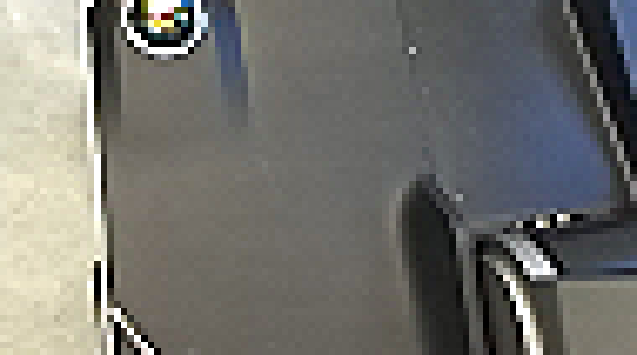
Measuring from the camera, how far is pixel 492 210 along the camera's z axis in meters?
0.472

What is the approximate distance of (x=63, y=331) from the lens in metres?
0.707

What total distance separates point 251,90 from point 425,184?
141 mm

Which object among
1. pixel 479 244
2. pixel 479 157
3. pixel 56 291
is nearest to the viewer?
pixel 479 244

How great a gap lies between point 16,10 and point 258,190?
0.477 metres

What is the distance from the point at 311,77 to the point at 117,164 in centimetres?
14.6

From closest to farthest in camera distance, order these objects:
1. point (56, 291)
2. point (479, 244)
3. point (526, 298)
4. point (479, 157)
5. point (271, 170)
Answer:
1. point (526, 298)
2. point (479, 244)
3. point (271, 170)
4. point (479, 157)
5. point (56, 291)

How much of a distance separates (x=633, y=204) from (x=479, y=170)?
0.143m

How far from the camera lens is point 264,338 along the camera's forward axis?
0.400 m

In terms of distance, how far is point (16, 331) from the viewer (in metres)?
0.703

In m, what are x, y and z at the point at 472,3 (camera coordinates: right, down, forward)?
(0.140, -0.159, 0.544)

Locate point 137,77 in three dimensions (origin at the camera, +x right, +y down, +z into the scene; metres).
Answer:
(-0.121, -0.068, 0.438)

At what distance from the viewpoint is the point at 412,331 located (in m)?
0.400

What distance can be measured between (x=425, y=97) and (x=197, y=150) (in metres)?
0.190

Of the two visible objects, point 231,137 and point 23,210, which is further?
point 23,210

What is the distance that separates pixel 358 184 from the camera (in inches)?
16.98

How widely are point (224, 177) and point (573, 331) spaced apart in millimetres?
246

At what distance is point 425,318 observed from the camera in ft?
1.308

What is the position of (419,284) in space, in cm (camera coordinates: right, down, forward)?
(6.8, 7.3, 40.6)

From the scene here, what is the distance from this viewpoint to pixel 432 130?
491mm

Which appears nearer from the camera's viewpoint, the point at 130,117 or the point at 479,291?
the point at 479,291

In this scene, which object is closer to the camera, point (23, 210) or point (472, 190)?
point (472, 190)

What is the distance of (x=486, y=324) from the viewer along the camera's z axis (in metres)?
0.377
